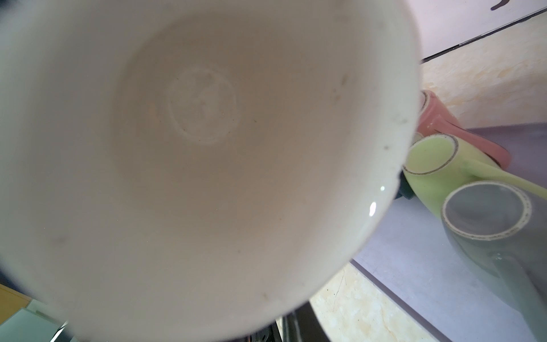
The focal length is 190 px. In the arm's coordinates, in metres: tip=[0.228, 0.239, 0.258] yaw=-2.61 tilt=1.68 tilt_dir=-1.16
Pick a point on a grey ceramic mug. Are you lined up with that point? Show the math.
Grey ceramic mug: pixel (493, 223)
Where the gripper would land, going straight down: below the picture
Error right in the picture: about 0.108 m
Error up in the picture: about 0.056 m
Picture right, in the arm's axes = (cos(yaw), sin(yaw)) = (cos(-2.61), sin(-2.61)) = (-0.862, -0.507)
Picture up, in the arm's axes = (-sin(yaw), cos(yaw)) = (0.507, -0.862)
Move = error right * picture right + error up * picture up = 0.108 * (-0.862, -0.507) + 0.056 * (0.507, -0.862) = (-0.065, -0.103) m
Goal = tip + move = (0.228, 0.239) + (-0.065, -0.103) = (0.163, 0.136) m
Distance to move = sqrt((-0.065)^2 + (-0.103)^2) = 0.122 m
Lined up (within 0.02 m)? 0.122 >= 0.02, so no
